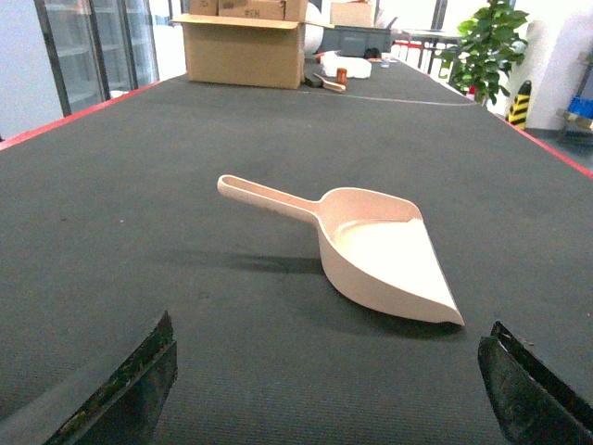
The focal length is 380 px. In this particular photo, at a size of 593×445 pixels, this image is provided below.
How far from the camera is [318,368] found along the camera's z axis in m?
0.337

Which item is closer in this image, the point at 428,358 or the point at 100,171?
the point at 428,358

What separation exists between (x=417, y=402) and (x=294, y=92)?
4.555ft

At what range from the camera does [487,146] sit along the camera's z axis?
3.256 ft

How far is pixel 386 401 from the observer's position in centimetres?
31.4

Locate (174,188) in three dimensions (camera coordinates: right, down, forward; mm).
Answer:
(-226, -73, 644)

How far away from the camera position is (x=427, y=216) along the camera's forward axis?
0.610 m

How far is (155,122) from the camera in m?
1.005

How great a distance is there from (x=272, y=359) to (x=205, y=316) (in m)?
0.088

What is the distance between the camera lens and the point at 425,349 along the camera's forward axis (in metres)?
0.361

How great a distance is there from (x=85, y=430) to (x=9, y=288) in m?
0.440

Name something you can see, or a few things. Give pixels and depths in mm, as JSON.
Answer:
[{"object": "tabletop", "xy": [279, 131], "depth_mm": 999}]

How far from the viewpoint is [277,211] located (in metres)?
0.447

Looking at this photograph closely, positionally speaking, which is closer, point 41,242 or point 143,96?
point 41,242

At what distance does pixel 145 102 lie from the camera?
121.2cm

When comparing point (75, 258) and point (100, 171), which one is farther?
point (100, 171)

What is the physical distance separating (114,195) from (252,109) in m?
0.696

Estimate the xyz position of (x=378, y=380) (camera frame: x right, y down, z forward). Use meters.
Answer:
(0.065, 0.134, 0.330)
